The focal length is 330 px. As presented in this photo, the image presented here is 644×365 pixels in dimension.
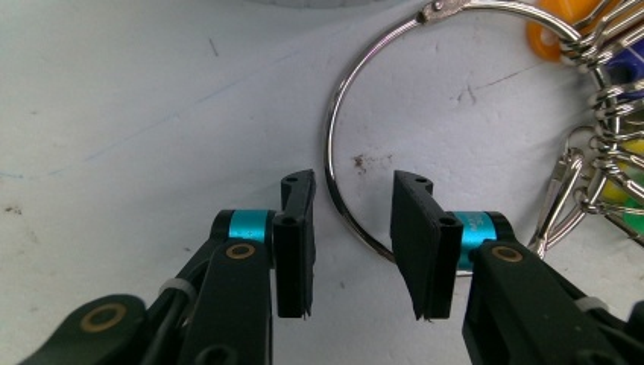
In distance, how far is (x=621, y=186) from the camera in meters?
0.100

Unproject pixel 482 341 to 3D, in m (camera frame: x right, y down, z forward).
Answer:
(0.033, 0.032, 0.067)

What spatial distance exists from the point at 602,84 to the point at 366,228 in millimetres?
83

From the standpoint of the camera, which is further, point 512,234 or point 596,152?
point 596,152

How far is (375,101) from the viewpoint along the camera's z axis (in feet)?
0.345

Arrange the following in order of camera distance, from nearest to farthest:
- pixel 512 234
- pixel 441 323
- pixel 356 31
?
pixel 512 234
pixel 356 31
pixel 441 323

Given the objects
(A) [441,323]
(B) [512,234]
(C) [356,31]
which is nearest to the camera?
(B) [512,234]

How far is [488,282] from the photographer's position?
0.205 feet

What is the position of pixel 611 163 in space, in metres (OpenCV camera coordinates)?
(0.088, -0.006, 0.100)

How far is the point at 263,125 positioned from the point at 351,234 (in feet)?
0.155

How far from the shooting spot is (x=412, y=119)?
0.107 metres

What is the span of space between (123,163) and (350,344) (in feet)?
0.333

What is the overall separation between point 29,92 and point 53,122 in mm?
11

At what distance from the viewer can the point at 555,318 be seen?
5.1cm

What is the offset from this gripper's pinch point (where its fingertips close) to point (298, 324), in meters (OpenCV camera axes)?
(-0.018, 0.045, 0.007)

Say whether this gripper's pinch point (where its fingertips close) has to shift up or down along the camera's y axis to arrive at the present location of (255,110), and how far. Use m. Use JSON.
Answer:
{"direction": "up", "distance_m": 0.030}

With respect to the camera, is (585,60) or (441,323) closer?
(585,60)

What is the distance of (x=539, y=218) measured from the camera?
0.367 ft

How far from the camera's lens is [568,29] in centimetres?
9.5

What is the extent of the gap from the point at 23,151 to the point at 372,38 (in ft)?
0.381

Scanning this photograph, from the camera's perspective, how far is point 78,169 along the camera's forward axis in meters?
0.106

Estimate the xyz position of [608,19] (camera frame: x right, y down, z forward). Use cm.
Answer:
(8.1, -4.7, 9.3)

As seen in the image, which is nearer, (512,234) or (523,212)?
(512,234)

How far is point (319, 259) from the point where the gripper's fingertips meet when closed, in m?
0.022

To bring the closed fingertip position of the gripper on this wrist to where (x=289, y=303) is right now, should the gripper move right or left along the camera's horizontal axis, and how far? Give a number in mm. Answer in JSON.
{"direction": "left", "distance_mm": 17}

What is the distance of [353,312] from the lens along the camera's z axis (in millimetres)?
120

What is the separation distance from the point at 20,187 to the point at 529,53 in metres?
0.170
